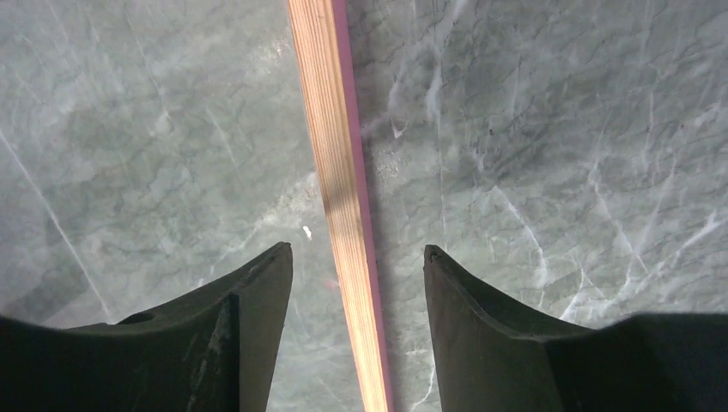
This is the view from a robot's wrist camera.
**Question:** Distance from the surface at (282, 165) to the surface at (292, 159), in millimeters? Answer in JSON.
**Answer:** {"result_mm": 6}

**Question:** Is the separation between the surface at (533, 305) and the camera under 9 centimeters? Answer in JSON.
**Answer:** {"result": false}

